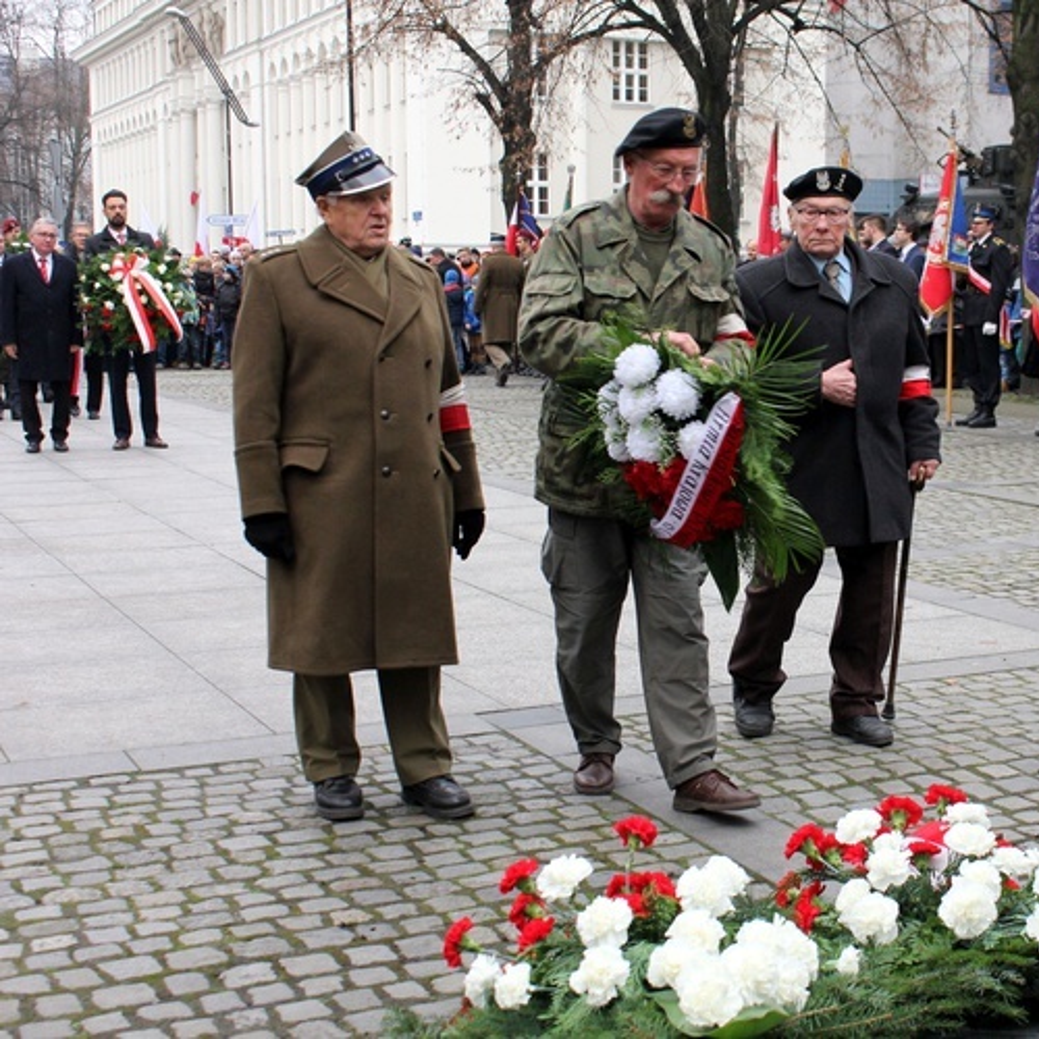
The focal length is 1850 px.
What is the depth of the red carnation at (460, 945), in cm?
348.0
